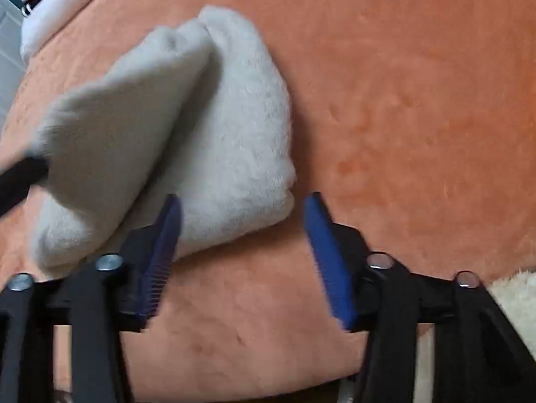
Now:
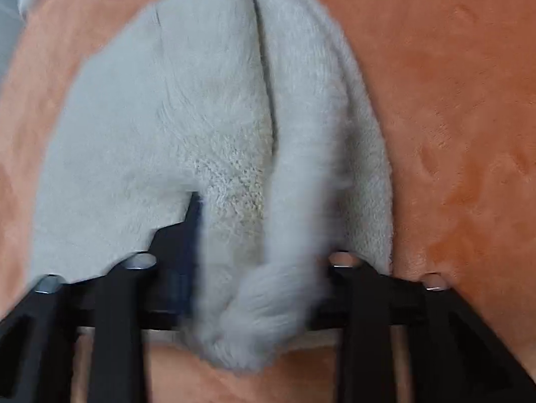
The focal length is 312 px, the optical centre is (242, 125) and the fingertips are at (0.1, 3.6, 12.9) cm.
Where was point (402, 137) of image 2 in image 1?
[316, 101]
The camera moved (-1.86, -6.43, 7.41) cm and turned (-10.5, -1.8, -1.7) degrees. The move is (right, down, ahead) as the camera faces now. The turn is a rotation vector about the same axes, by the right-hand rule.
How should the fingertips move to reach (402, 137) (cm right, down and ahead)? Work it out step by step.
In image 1: (316, 101)
Lens distortion: large, but it has little effect on this depth
With the camera's turn undone = (316, 101) rotated by (10.5, 1.8, 1.7) degrees = (331, 44)
Shift in y = 44 - 137 = -93 px
Pixels from centre = 44 - 125 = -81 px
Depth = (focal length × move down - pixels from centre × move ahead) / shift = (312 × (-6.43) - (-81) × 7.41) / (-93) = (-2006.16 - (-600.21)) / (-93) = -1405.95 / (-93) = 15.1 cm
Right of the camera ≈ 8.6 cm
Down from the camera ≈ 0.7 cm
From the fingertips = (right, down, depth) - fingertips = (8.6, 0.7, 15.1) - (0.1, 3.6, 12.9) = (8.5, -2.9, 2.2) cm
If I closed now, would that point be between the fingertips? no
